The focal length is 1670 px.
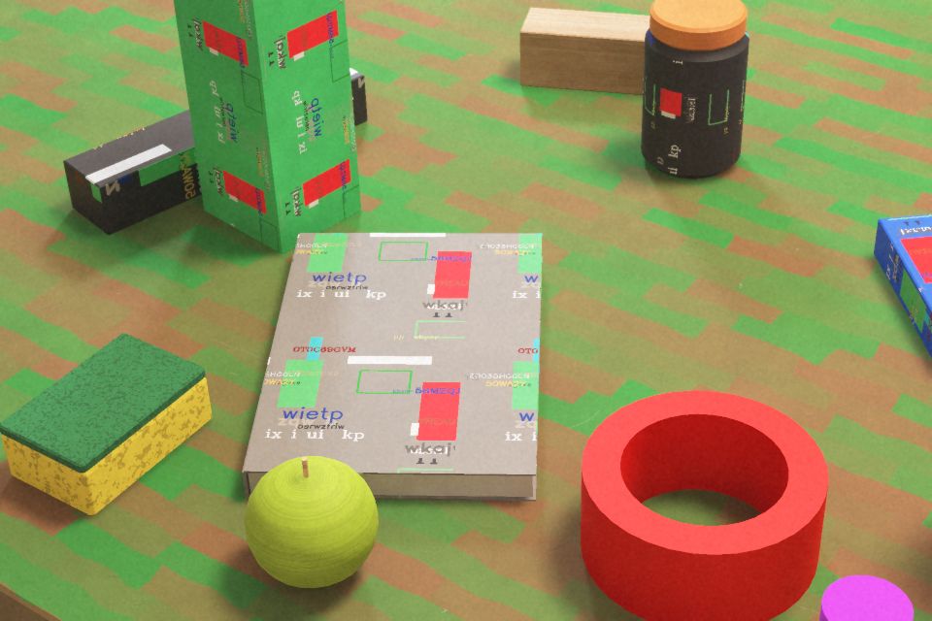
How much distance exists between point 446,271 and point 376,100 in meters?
0.24

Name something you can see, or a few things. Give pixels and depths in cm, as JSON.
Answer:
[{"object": "book", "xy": [408, 364], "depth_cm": 87.4}, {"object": "sponge", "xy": [106, 422], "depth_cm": 81.7}]

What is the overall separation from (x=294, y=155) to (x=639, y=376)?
241 millimetres

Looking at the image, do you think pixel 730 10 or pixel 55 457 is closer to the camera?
pixel 55 457

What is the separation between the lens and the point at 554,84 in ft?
3.75

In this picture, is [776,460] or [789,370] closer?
[776,460]

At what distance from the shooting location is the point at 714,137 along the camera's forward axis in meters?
1.02

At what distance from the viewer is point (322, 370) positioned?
0.87m

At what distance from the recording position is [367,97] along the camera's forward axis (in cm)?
114.3

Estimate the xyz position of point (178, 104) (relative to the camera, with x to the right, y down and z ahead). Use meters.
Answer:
(-0.197, -0.141, 1.143)

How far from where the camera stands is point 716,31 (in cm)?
98.2

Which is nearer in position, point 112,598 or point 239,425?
point 112,598

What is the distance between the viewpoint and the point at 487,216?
3.339 ft

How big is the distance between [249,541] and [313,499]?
0.133 ft

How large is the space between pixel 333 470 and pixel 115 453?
4.89 inches

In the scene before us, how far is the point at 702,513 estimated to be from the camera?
0.80 meters

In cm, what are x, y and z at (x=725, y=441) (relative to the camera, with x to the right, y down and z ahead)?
(12.4, 6.3, 79.4)

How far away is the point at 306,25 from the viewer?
0.93 meters
